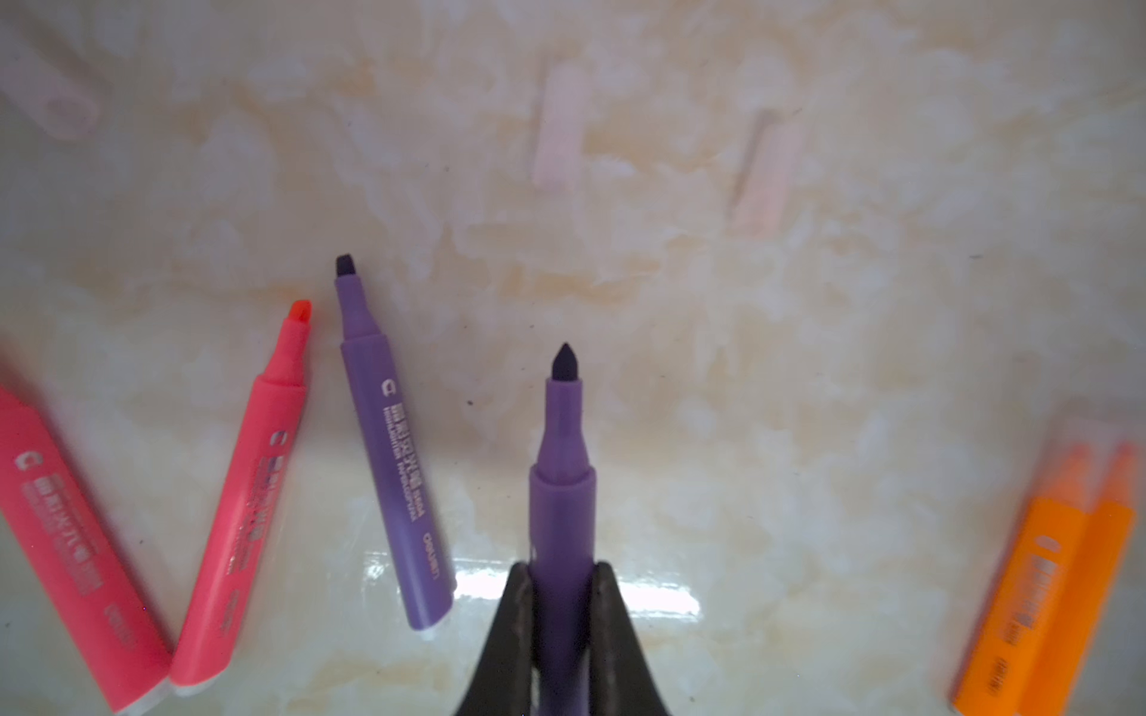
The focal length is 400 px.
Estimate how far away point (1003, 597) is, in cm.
17.3
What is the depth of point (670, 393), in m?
0.156
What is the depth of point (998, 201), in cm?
16.9
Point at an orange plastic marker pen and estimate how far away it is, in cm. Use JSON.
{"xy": [205, 650], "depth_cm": 12.8}
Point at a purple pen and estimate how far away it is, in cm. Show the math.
Location: (419, 558)
Edge pixels: (340, 256), (437, 621)
Apparent span = √((437 − 340)² + (621 − 256)²) = 378 px
Physical span ≈ 11.9 cm
Depth = focal length × physical span ÷ apparent span = 400 × 11.9 ÷ 378 = 12.6 cm
